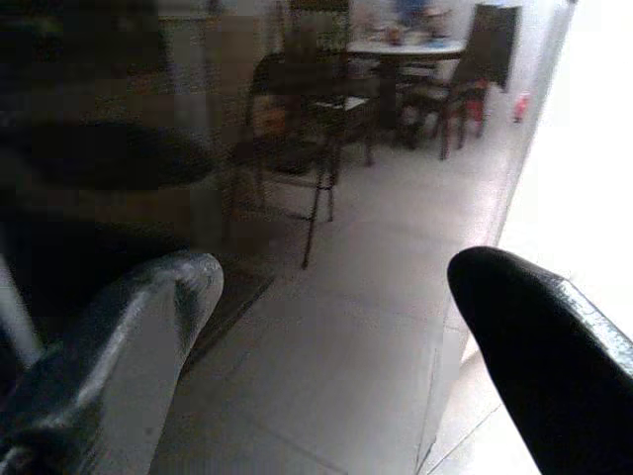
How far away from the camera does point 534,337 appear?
73 millimetres

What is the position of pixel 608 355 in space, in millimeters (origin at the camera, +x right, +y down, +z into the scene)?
(44, 19, 61)

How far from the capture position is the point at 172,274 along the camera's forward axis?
78mm

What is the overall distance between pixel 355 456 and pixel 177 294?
1109 millimetres

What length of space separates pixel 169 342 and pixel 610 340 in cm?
7.4

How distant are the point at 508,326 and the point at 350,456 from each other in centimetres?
108.6

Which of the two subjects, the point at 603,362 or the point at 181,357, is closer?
the point at 603,362

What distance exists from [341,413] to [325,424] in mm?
45

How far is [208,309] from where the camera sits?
9.6 centimetres

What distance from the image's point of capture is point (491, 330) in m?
0.087

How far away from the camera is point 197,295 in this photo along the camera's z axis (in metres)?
0.088

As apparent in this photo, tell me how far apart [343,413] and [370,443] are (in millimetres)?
170

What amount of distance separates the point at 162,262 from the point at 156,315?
15 millimetres

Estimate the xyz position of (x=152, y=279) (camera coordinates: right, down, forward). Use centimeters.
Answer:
(-3.0, 0.9, 7.4)

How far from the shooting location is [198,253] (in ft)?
0.314

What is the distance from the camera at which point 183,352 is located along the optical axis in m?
0.086

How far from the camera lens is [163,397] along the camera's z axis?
76 mm

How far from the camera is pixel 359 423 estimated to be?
40.02 inches

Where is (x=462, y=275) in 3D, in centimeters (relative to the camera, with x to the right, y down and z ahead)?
(3.6, 1.1, 10.0)
